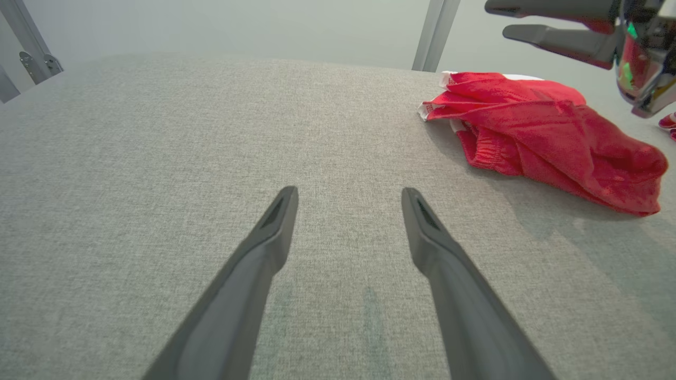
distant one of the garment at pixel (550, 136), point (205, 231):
garment at pixel (550, 136)
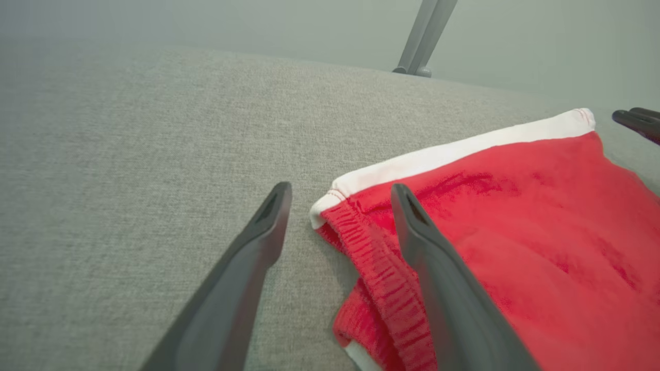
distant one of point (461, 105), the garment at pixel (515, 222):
point (461, 105)
